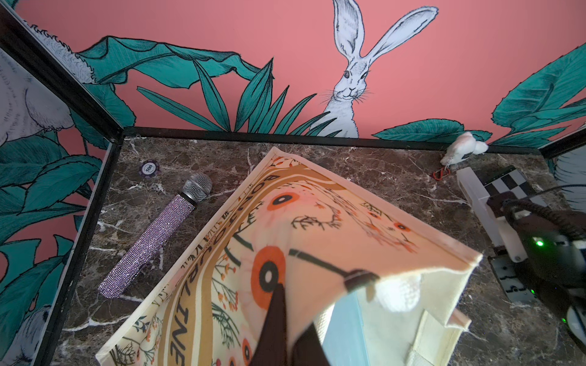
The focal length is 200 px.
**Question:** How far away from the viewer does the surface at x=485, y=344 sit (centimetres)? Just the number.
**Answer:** 38.8

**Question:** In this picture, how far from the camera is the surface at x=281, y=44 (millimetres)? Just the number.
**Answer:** 341

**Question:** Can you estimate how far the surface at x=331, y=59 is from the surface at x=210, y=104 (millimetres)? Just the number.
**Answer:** 265

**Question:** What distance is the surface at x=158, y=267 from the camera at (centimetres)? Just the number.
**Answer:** 38.2

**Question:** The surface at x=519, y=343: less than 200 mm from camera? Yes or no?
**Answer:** no

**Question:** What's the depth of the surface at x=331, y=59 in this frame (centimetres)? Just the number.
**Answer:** 36.7

